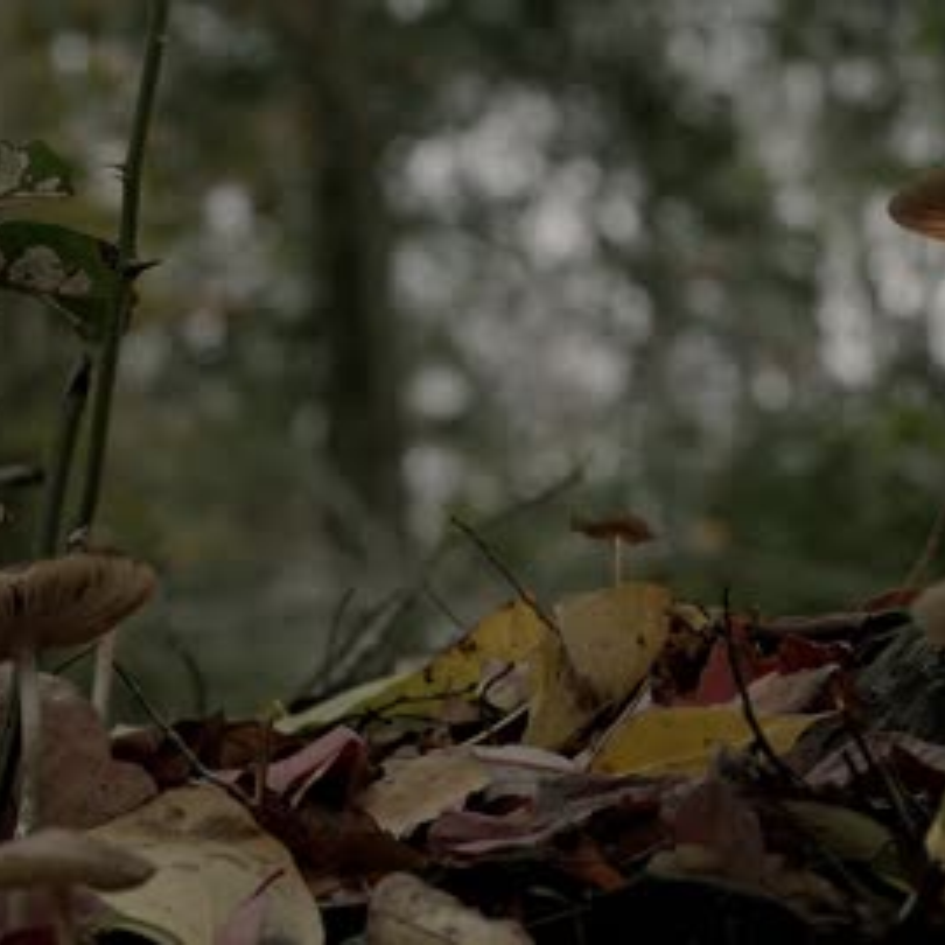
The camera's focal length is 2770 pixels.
Please verify whether the lens is less than 30 centimetres from the yellow leaf at (435, 673).
A. Yes
B. No
Answer: B. No
Please verify whether the lens is less than 110 centimetres from the twig at (747, 701).
A. No
B. Yes
Answer: B. Yes
Please verify whether the lens is less than 100 centimetres from the point at (15, 267).
A. Yes
B. No
Answer: A. Yes
Please verify whether the lens is less than 130 centimetres from the point at (68, 715).
A. No
B. Yes
Answer: B. Yes
